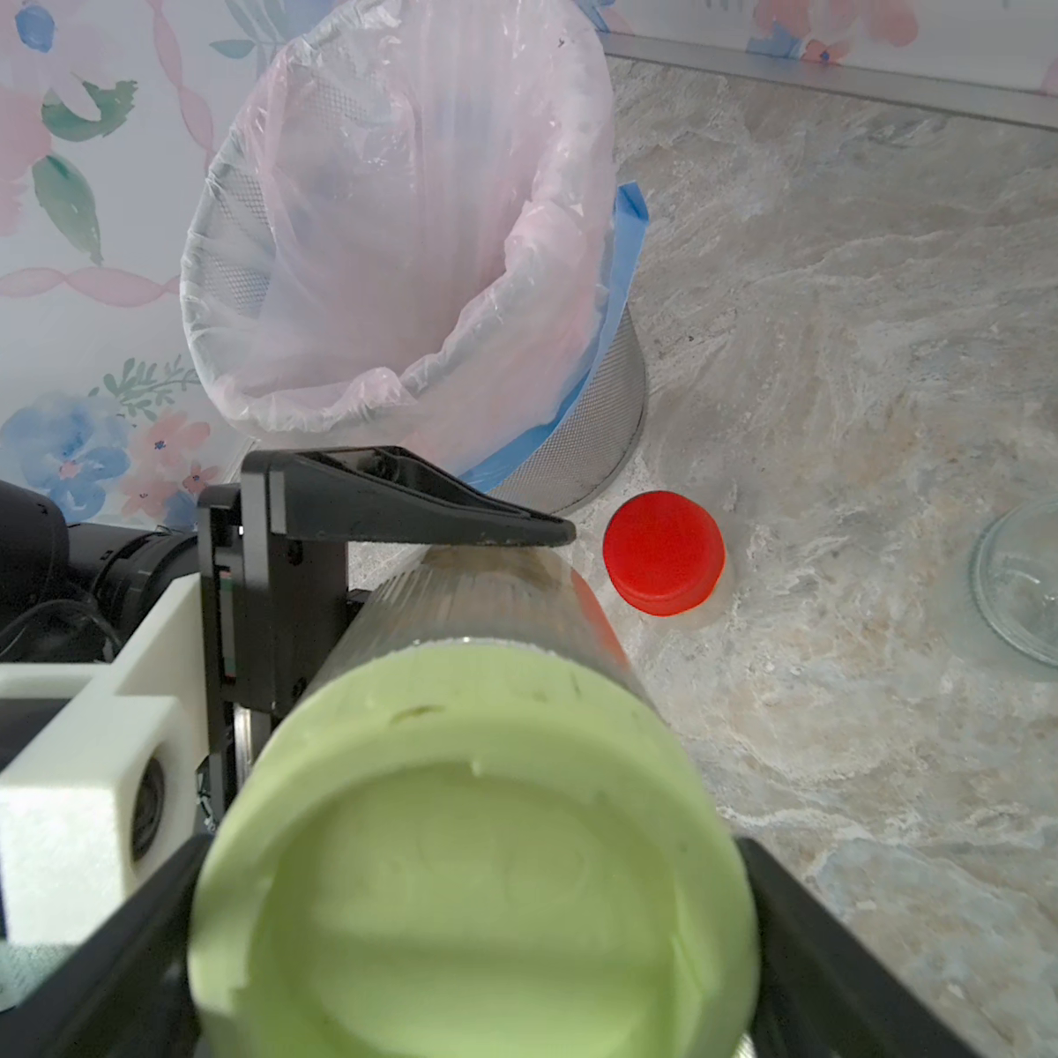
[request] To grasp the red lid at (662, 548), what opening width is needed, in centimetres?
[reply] Best guess: 7.1 centimetres.
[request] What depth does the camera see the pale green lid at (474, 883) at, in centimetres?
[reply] 8.1 centimetres.
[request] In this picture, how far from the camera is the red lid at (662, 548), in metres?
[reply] 0.359 metres.
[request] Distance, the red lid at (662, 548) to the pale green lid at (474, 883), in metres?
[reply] Roughly 0.300 metres in a straight line.
